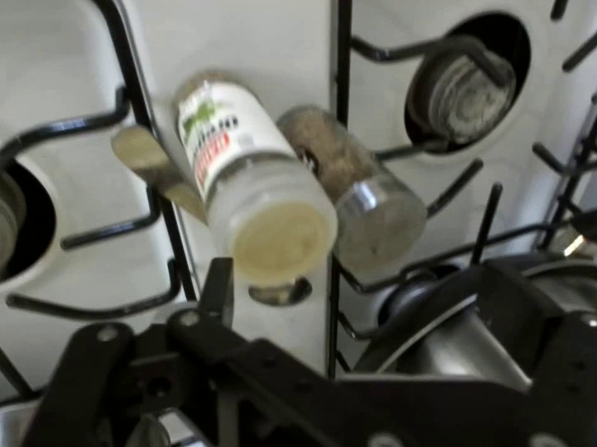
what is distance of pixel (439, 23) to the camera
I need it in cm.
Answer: It's roughly 27.0 cm from the lens.
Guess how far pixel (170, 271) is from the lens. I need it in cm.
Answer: It's roughly 30.9 cm from the lens.
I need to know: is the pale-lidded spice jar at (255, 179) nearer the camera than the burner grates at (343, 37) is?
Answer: Yes.
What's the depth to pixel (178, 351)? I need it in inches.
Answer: Maybe 4.3 in.
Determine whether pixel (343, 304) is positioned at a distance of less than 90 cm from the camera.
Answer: Yes.
